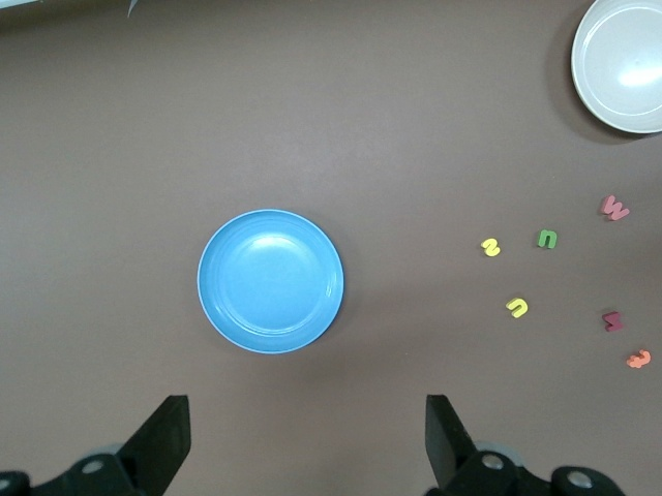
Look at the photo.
What's the depth of the blue plate at (270, 281) in this frame? Roughly is fine.
56cm.
i need the depth for the surface at (577, 367)
Roughly is fine.
57cm.
i need the depth for the surface at (155, 271)
Roughly is fine.
57cm.
Need depth of the surface at (272, 79) from the camera. Roughly is fine.
54cm.
How much distance separates the camera from the surface at (314, 137)? Roughly is fine.
55cm.
Compute the depth of the surface at (587, 457) in camera coordinates. Roughly is fine.
58cm.
How far away from the viewer does the surface at (402, 426) sit? Roughly is fine.
58cm.
